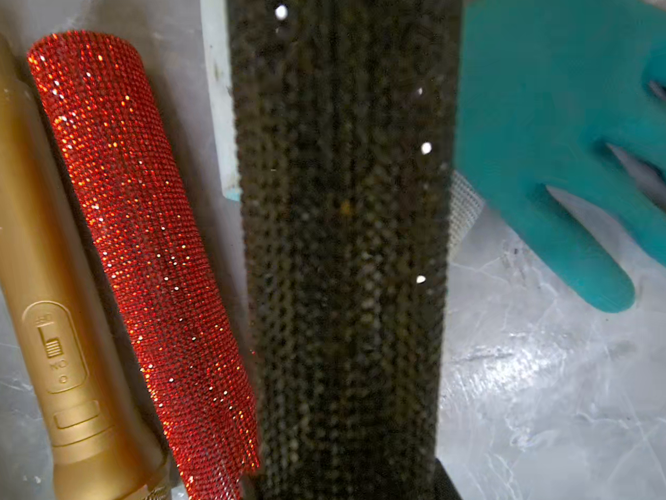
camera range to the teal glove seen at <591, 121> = 12 cm
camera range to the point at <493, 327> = 15 cm
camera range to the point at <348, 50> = 5 cm
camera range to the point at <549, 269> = 15 cm
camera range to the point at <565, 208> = 14 cm
